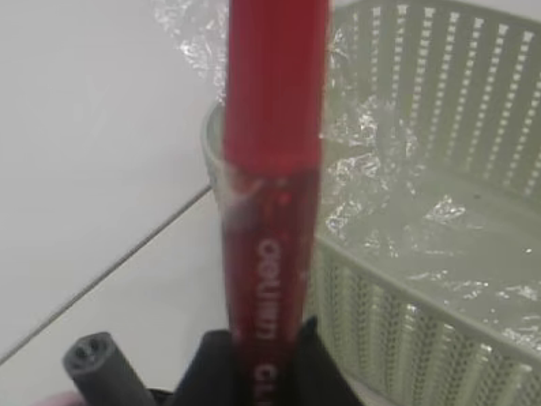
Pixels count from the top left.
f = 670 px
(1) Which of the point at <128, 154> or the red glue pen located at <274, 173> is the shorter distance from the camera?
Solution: the red glue pen located at <274, 173>
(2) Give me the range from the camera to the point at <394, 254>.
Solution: about 30.9 cm
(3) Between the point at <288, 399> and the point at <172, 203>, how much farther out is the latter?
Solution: about 24.8 cm
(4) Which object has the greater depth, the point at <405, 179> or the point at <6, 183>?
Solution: the point at <6, 183>
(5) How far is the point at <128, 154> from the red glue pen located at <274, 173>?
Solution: about 30.2 cm
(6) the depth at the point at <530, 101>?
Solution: about 30.8 cm
